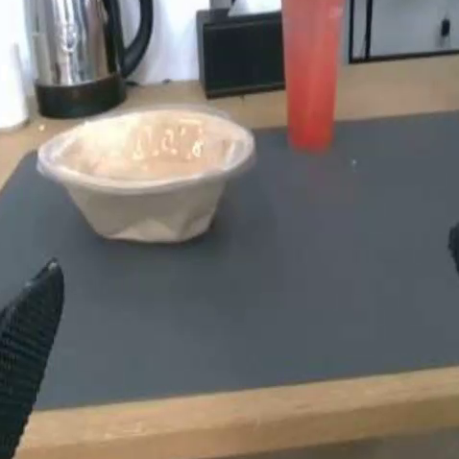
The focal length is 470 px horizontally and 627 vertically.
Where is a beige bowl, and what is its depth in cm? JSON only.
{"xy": [146, 188], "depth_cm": 38.4}
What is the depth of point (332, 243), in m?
0.435
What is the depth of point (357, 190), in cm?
51.1
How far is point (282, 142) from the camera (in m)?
0.626
